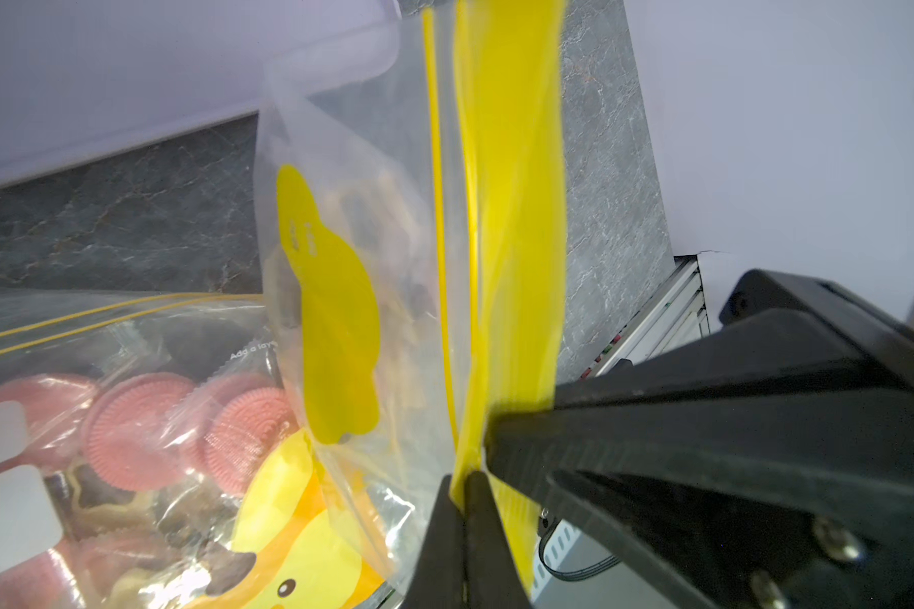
<question>Side of the yellow zip strip at (193,295) with respect to the end effector: left or right?</question>
<answer>left</answer>
